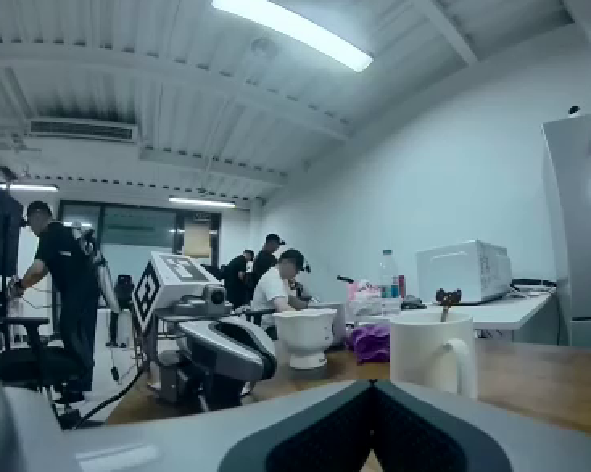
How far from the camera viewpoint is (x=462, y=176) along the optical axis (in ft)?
5.220

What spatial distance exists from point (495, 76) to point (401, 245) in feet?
5.610

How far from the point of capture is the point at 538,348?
23.0 cm

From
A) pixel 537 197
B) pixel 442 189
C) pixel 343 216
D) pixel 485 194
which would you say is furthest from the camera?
pixel 343 216

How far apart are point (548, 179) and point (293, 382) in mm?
1378

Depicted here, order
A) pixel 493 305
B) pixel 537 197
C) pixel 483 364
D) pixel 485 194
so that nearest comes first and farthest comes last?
pixel 483 364
pixel 493 305
pixel 537 197
pixel 485 194

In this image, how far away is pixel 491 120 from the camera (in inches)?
55.11

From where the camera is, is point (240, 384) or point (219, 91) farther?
point (219, 91)

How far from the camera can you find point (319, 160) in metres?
3.659

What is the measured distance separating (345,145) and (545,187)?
8.184 ft

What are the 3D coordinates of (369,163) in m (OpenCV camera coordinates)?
(0.794, -0.838, 2.638)

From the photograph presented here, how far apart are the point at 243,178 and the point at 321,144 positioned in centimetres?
154.0

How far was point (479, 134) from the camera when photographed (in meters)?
1.492

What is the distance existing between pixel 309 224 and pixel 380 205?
1.436 metres

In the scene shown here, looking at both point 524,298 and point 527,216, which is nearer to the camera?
point 524,298

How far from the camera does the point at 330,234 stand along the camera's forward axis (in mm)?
3150

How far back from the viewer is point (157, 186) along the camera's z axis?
5100 mm

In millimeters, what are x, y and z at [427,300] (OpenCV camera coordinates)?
(557, 273, 905)

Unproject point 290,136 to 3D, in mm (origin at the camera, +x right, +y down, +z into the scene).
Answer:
(-111, -1410, 3486)

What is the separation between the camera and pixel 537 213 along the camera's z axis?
1049mm

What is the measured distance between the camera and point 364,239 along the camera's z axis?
100.97 inches

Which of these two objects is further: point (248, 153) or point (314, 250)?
point (248, 153)

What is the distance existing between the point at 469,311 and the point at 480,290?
0.628 feet
